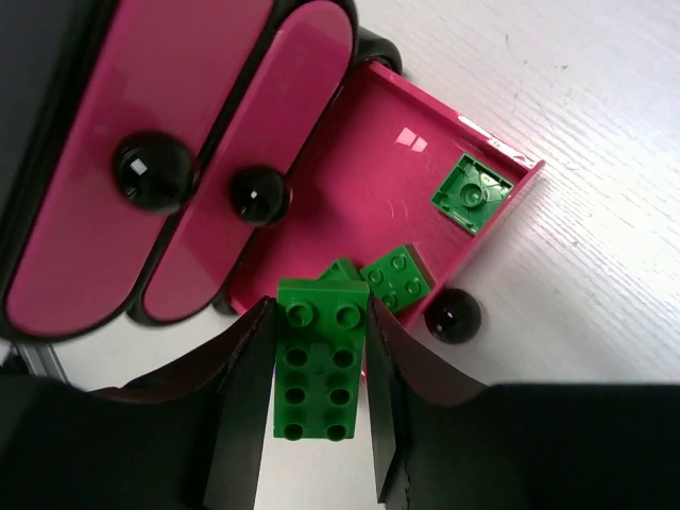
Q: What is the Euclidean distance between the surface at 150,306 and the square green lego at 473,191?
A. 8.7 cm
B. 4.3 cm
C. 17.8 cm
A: C. 17.8 cm
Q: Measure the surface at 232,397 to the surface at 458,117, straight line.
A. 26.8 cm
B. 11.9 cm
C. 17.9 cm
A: C. 17.9 cm
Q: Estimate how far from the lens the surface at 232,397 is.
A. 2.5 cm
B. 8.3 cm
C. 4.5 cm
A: B. 8.3 cm
